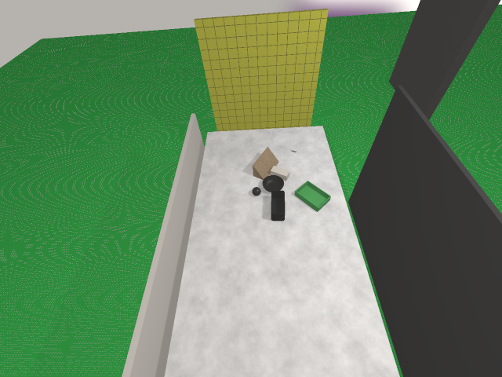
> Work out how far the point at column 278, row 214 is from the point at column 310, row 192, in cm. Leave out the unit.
20.8
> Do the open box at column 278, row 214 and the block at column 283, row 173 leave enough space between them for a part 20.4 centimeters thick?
no
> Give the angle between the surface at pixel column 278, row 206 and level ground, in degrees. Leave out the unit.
0
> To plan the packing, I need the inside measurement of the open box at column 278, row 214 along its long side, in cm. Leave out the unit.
11.1
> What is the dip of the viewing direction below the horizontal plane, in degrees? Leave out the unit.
51
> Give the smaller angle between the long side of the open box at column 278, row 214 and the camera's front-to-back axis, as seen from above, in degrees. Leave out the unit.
8
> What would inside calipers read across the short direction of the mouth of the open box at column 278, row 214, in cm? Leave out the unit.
5.2
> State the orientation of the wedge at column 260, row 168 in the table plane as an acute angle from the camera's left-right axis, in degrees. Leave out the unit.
58
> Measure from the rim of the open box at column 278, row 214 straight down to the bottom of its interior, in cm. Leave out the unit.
5.4
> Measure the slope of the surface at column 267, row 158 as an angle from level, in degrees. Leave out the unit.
49
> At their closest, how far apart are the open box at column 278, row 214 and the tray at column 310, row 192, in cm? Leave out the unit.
5.2
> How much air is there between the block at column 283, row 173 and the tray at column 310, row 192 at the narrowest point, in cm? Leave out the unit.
8.0
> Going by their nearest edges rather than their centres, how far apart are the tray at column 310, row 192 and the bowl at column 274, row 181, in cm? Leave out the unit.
5.5
